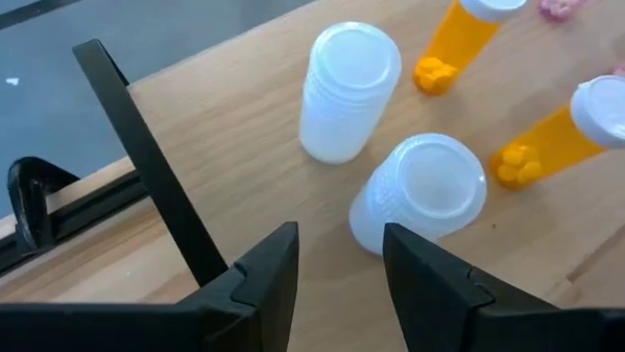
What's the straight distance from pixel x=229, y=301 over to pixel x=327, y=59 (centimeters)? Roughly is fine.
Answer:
Approximately 8 centimeters.
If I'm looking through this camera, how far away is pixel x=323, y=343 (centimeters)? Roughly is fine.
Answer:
Approximately 14 centimeters.
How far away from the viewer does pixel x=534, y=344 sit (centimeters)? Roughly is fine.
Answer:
Approximately 4 centimeters.
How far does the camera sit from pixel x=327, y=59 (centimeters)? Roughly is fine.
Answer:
Approximately 11 centimeters.
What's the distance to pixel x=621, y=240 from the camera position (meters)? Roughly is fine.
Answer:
Approximately 0.32 meters.
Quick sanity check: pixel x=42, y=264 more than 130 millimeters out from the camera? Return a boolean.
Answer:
True
